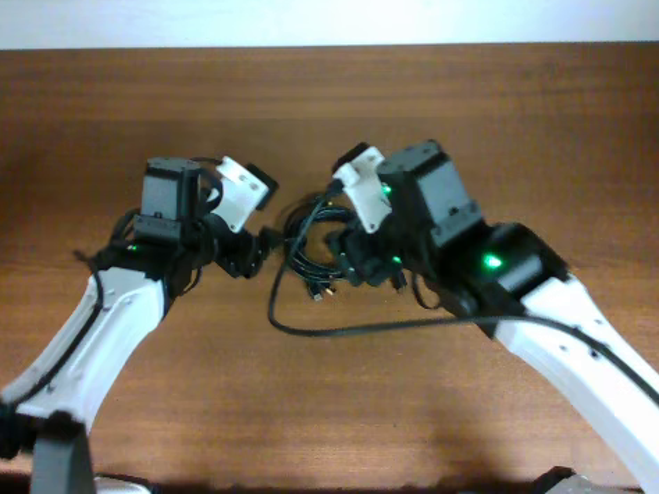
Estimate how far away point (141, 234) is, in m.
0.655
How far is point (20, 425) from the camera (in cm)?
44.4
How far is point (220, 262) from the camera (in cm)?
77.3
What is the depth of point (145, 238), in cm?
65.5
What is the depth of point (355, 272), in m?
0.663
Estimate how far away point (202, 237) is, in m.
0.707
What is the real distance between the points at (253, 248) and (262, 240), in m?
0.026
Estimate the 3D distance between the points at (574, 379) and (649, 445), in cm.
6.1
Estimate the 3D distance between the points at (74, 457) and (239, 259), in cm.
36.3
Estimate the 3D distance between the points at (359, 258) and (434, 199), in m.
0.144
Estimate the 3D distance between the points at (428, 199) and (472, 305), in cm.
9.0
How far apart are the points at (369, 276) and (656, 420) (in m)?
0.294
